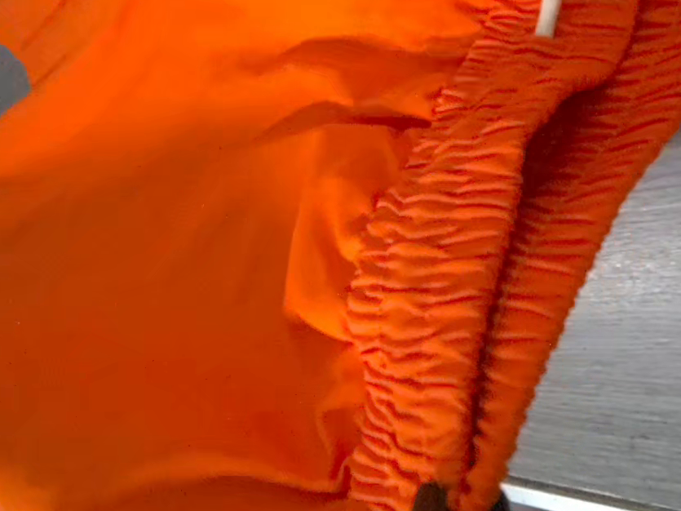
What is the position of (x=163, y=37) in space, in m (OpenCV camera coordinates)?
(-0.079, -0.098, 0.280)

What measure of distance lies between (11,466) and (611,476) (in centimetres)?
20.6

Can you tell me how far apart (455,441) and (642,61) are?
8.6 centimetres

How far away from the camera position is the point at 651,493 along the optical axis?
20.3cm

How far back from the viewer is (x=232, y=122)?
24.5cm

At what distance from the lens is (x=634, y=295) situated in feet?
0.581

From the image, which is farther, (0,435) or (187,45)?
(187,45)

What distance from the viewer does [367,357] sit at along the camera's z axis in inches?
4.57

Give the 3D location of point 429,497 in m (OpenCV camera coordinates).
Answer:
(0.015, 0.036, 0.090)

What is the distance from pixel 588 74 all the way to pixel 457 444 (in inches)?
3.03

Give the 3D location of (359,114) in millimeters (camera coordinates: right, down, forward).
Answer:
(8, -49, 204)

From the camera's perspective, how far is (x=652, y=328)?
17.6 cm

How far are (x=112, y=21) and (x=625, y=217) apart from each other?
261 millimetres

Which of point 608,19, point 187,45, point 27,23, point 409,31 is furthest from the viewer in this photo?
point 27,23

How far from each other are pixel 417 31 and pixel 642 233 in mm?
102

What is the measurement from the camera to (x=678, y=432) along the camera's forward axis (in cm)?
18.3

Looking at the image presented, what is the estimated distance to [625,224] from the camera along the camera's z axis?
17.0 centimetres

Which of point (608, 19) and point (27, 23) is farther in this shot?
point (27, 23)

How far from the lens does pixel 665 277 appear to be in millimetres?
166

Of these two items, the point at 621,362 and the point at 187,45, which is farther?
the point at 187,45

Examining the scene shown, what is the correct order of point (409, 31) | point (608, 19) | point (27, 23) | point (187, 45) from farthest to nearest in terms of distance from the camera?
point (27, 23) > point (187, 45) > point (409, 31) > point (608, 19)

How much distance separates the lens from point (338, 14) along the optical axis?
20.9 cm

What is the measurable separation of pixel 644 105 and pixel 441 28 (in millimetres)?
90
